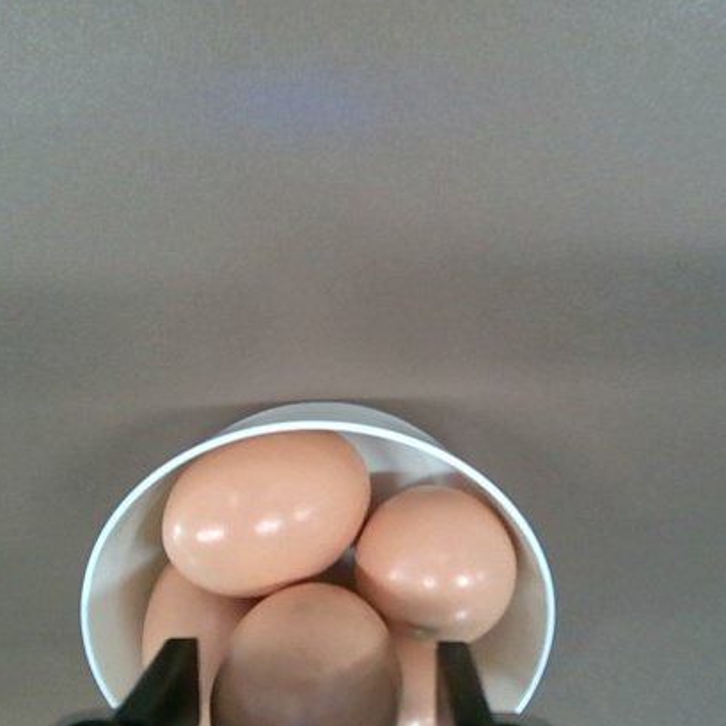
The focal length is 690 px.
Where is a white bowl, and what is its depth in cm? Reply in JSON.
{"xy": [123, 572], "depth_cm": 18.5}
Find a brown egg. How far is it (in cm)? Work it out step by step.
Position in the image: (435, 556)
Edge pixels: (370, 521), (508, 602)
Span in the image = √((508 - 370)² + (602 - 521)²) = 160 px
Physical span ≈ 4.2 cm
Depth = focal length × physical span / span in the image = 690 × 4.2 / 160 = 18.1 cm
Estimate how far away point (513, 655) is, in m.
0.19
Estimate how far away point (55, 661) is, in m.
0.23
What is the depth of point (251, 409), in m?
0.20
